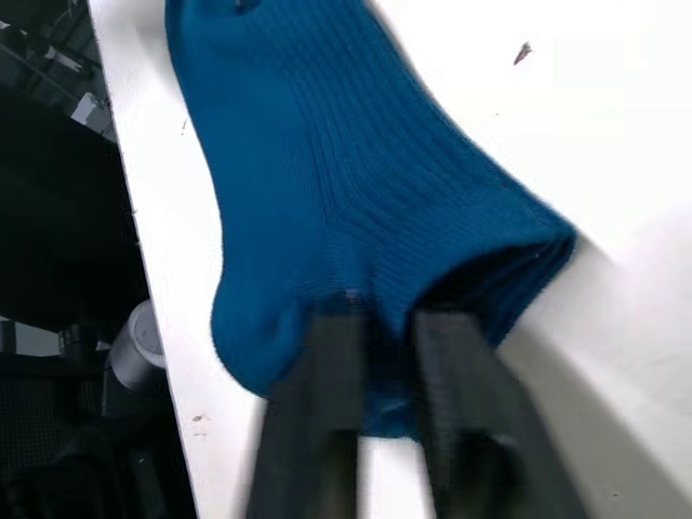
Depth estimate for pixel (x=551, y=296), please. Report lengths in centimeters.
Answer:
The depth is 10.1 cm.
Pixel (x=271, y=430): less than 8 cm from camera? Yes or no?
Answer:
Yes
hey which is further back, pixel (x=353, y=249) or pixel (x=229, y=475)
Answer:
Pixel (x=229, y=475) is further away.
How far is pixel (x=205, y=380) from where the picture was taken? Report lengths in centimeters.
Answer:
I'd estimate 15.4 cm.
What is the direct line distance between pixel (x=229, y=475) and pixel (x=205, y=380)? Report lengths in centimeters.
Answer:
It comes to 3.4 cm.
What's the camera depth reading for pixel (x=505, y=302)? Report lengths in centimeters.
Answer:
9.9 cm, roughly.
Estimate the camera's range to pixel (x=396, y=311). Report lengths in centimeters.
Answer:
That's 8.9 cm.
Checking: how far is pixel (x=353, y=249) from pixel (x=271, y=430)? Report lengths in centimeters.
Answer:
Straight line: 5.3 cm.
